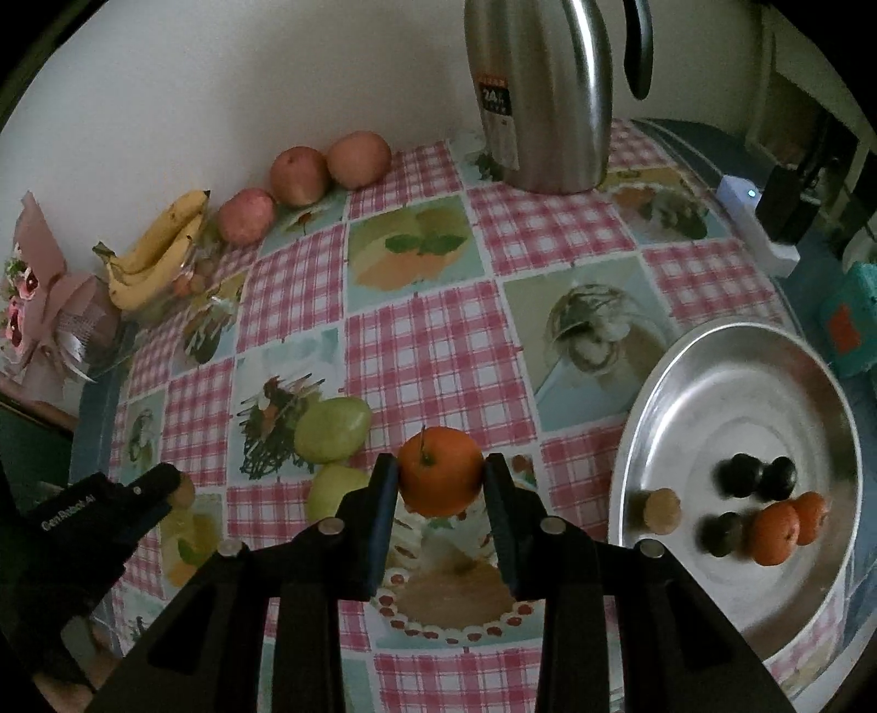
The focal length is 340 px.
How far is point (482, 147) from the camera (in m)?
0.33
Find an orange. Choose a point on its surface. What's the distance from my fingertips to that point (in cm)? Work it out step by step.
Where the fingertips would meet: at (440, 469), depth ≈ 12.9 cm
Orange: at (439, 464), depth ≈ 11.2 cm
Ahead = object depth − fingertip depth = 11.2 − 12.9 = -1.7 cm
Right of the fingertips ≈ 0.0 cm
Down from the fingertips ≈ -0.7 cm
Total distance = √(ahead² + right² + down²) = √((-1.7)² + 0.0² + (-0.7)²) = 1.8 cm
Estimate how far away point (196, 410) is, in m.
0.28
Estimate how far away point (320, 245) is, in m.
0.31
